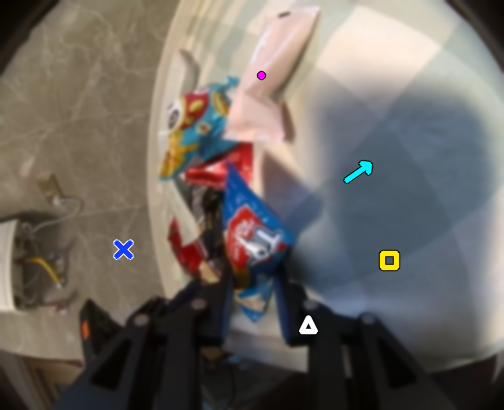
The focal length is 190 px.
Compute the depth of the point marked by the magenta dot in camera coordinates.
0.081 m or so.
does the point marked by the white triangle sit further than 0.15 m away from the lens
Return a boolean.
False
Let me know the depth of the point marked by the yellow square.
It's about 0.066 m away.
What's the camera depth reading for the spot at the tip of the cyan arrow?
Its depth is about 0.069 m.
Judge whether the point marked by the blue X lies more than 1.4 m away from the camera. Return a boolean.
False
